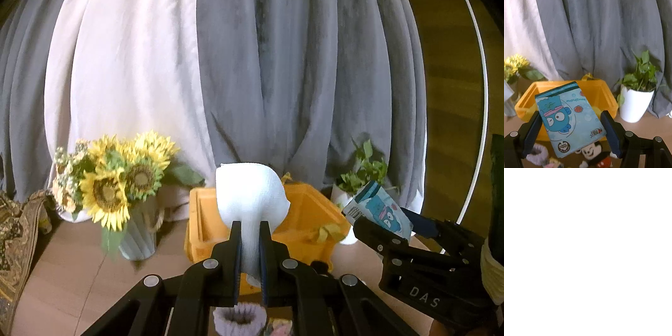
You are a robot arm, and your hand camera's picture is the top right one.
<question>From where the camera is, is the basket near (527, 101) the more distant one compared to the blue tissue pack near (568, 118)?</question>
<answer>Yep</answer>
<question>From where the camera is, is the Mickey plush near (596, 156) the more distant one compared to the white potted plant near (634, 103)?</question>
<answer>Nope</answer>
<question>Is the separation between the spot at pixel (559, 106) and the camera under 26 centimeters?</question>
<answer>Yep</answer>
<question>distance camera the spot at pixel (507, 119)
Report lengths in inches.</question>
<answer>Roughly 14.8 inches</answer>
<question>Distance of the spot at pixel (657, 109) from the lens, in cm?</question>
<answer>Roughly 43.2 centimeters</answer>
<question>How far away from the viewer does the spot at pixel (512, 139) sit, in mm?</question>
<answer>Roughly 55 millimeters</answer>
